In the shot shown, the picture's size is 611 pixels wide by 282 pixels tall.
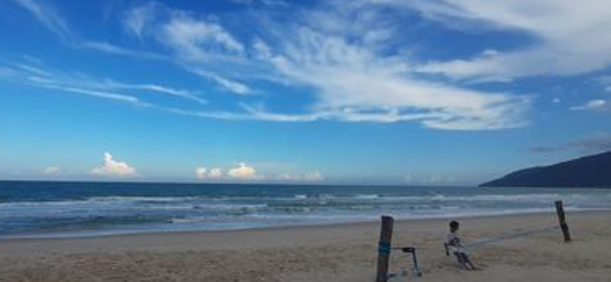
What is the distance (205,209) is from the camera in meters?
35.6

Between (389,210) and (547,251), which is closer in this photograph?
(547,251)

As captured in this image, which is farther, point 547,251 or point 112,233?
point 112,233

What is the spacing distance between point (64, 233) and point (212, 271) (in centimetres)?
1096

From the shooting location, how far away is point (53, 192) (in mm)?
67098

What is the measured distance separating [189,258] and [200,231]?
308 inches

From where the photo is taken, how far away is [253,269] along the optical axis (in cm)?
1047

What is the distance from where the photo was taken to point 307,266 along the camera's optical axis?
1100cm

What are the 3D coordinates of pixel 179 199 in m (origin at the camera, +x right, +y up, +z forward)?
(-12.57, -5.82, 52.34)

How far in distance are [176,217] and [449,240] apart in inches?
754

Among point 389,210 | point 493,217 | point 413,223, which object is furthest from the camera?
point 389,210

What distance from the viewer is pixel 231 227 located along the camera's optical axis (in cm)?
2258

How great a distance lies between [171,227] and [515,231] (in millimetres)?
13215

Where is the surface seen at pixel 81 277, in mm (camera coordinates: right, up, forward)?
(-4014, -2453, 9266)

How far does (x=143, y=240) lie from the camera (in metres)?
16.5

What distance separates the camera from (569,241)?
1550 centimetres

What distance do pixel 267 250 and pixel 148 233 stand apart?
7.04 meters

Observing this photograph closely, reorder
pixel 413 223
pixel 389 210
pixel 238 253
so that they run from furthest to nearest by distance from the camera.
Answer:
pixel 389 210, pixel 413 223, pixel 238 253

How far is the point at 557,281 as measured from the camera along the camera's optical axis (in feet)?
31.8

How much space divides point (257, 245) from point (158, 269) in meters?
5.10

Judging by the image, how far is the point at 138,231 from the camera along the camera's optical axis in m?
19.6

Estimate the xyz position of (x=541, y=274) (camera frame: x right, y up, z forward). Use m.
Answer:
(4.35, -2.49, 10.33)

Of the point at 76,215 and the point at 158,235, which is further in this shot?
the point at 76,215
